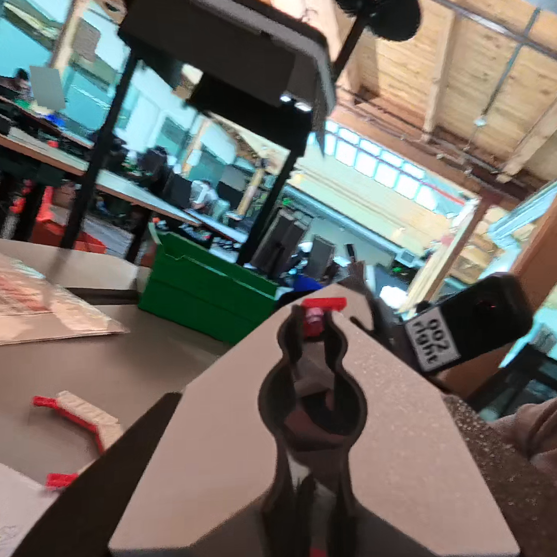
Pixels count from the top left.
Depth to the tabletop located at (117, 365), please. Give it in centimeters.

Roughly 43.3 cm.

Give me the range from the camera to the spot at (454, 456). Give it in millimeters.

I'd say 72 mm.

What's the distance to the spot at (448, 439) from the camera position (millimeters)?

It's about 76 mm away.

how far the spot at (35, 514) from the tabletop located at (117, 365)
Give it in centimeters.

Straight line: 22.0 cm.

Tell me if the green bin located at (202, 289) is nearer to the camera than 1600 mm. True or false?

True

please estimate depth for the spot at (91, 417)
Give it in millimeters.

Roughly 310 mm from the viewpoint.

